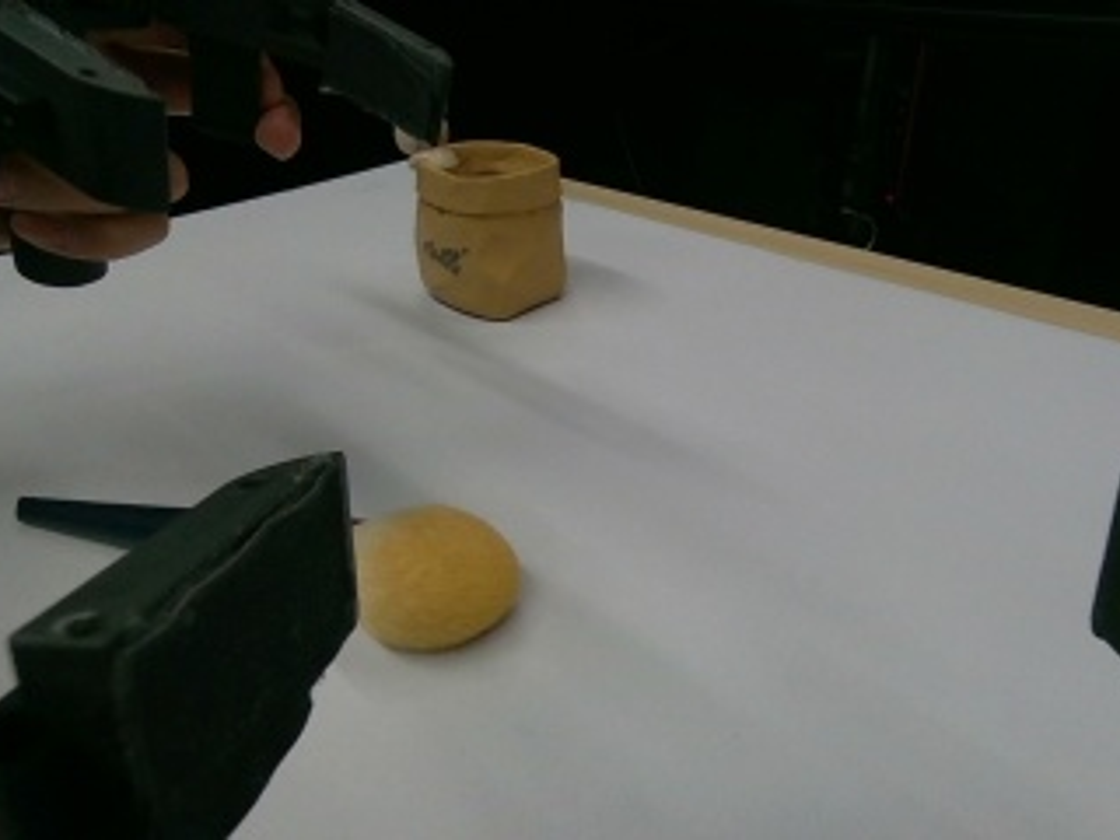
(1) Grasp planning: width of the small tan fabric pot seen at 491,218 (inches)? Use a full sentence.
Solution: The small tan fabric pot seen at 491,218 is roughly 3 inches across.
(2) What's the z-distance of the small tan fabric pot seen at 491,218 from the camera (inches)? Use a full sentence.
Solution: The camera's distance to the small tan fabric pot seen at 491,218 comes out to 15 inches.
